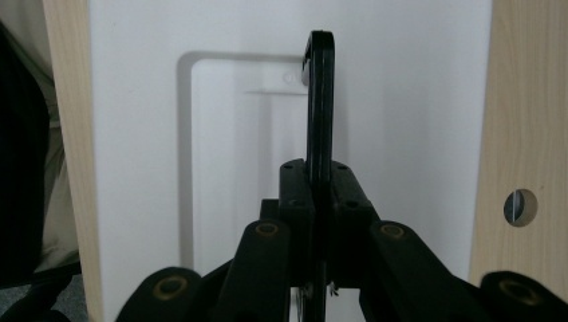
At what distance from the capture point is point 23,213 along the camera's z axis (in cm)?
34.3

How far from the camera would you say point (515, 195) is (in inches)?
14.46

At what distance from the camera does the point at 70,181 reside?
29.0cm

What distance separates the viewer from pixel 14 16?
1.100 ft

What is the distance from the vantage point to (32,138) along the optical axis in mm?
341

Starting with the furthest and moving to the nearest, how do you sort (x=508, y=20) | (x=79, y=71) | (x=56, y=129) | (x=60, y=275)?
(x=60, y=275), (x=56, y=129), (x=508, y=20), (x=79, y=71)

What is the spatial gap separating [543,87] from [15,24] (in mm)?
638

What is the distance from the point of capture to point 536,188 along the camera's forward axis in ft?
1.22

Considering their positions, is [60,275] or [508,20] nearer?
[508,20]

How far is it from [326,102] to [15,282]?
506mm

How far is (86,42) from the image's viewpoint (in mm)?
282

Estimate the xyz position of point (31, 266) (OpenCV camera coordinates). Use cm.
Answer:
(-33.0, 13.8, 37.9)

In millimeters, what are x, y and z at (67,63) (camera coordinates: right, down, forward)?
(-210, -94, 281)

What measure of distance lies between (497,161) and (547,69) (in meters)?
0.13

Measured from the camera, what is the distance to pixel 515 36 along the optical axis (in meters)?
0.35

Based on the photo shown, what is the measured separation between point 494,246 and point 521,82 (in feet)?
0.68
